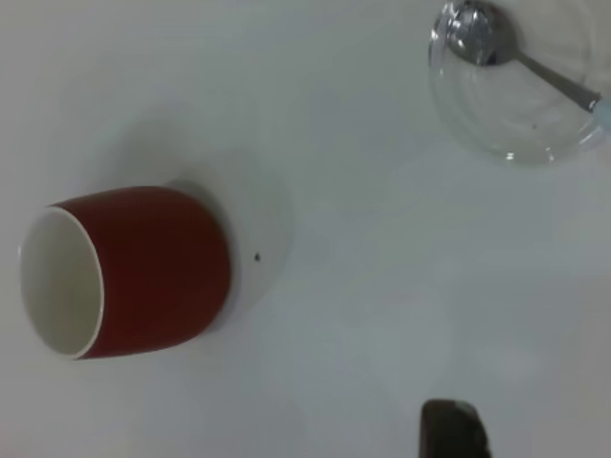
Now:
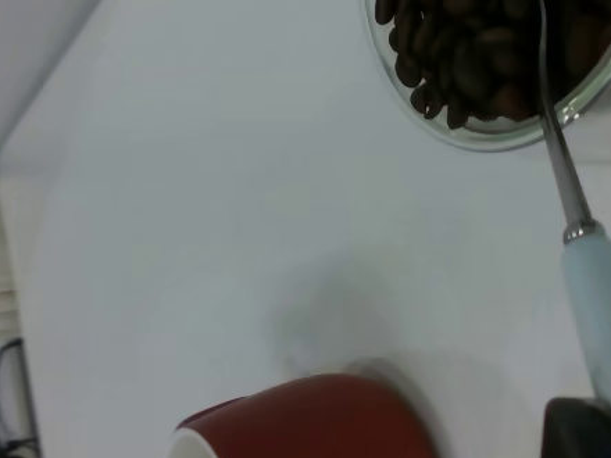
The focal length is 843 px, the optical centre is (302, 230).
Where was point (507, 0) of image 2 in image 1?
out of view
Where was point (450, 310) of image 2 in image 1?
[218, 121]
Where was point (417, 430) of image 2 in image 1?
[205, 210]
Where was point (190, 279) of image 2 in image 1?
[9, 198]
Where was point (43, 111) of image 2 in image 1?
out of view
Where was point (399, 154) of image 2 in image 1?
[172, 30]
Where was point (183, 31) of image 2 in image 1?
out of view
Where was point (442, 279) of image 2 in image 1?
[210, 103]
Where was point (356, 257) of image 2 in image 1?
[149, 115]
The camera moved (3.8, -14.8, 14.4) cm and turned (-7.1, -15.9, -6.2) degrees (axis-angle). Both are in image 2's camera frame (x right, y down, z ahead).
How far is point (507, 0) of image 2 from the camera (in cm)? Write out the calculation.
Same point in image 1: out of view, so can't triangulate
Estimated depth ≈ 18.0 cm
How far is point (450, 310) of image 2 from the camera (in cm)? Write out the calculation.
Same point in image 1: (218, 121)
Lens distortion: small
Corrected for the turn = (218, 121) rotated by (7.1, 15.9, 6.2) degrees = (473, 14)
Parallax in y = 14 − 310 = -296 px
Pixels from centre = 14 − 230 = -216 px
Depth = (focal length × move down − pixels from centre × move ahead) ÷ parallax = (843 × (-14.8) − (-216) × 14.4) ÷ (-296) = (-12476.4 − (-3110.4)) ÷ (-296) = -9366 ÷ (-296) = 31.6 cm
